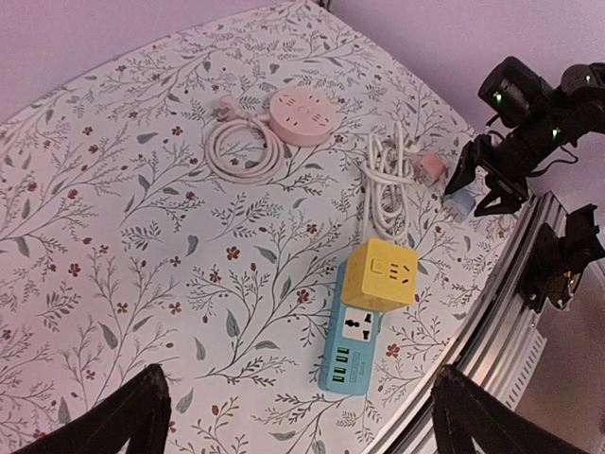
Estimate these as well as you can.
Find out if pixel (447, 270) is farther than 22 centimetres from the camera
Yes
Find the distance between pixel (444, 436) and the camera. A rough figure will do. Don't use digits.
Eight centimetres
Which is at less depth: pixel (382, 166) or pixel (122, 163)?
Pixel (122, 163)
